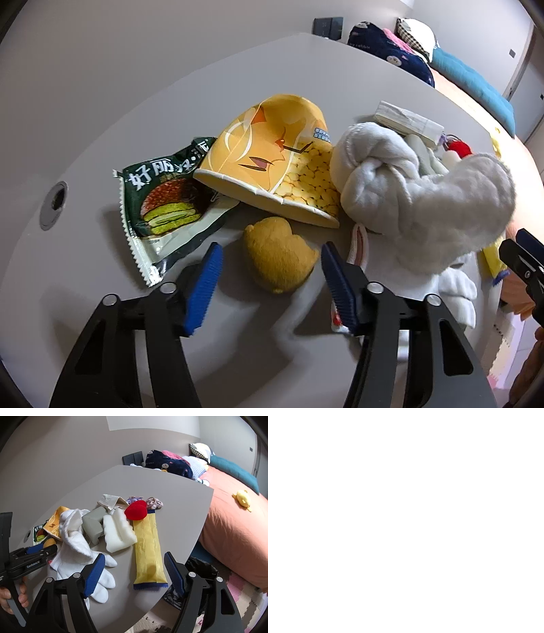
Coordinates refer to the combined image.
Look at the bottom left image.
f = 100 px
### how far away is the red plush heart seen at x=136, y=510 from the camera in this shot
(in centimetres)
19 centimetres

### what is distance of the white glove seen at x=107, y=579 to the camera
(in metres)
0.14 metres

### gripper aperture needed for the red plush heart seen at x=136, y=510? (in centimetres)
4 centimetres

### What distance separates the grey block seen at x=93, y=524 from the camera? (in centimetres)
18 centimetres

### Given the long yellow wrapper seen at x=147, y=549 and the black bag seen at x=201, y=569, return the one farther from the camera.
The black bag

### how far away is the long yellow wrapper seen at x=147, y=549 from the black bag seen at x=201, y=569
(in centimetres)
74 centimetres

